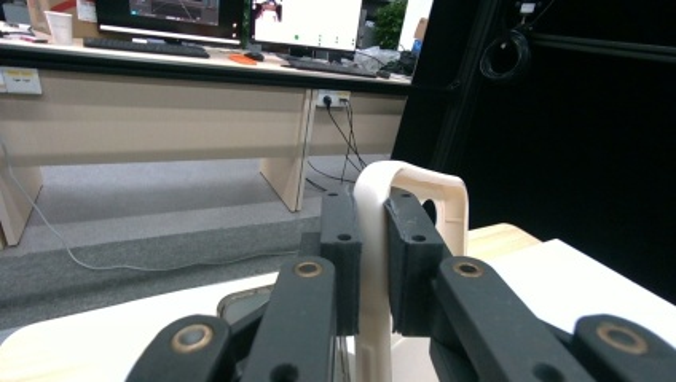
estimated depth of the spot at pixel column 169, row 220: 167cm
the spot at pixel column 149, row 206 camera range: 174cm
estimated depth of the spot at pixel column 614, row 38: 100cm
